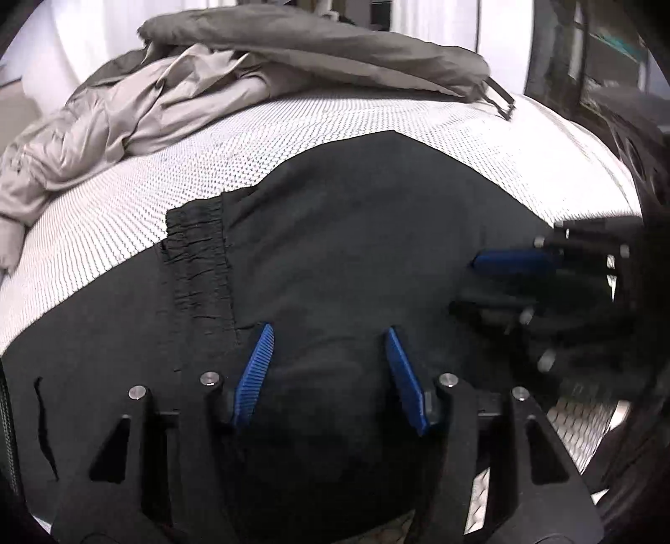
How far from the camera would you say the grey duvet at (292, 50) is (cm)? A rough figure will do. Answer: 40 cm
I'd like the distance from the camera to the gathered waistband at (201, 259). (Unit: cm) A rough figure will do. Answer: 16 cm
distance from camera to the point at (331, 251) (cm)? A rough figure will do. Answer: 16 cm
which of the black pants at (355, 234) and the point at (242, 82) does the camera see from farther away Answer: the point at (242, 82)
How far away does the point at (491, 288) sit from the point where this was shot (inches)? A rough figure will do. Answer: 6 in
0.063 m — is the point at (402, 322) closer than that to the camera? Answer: no
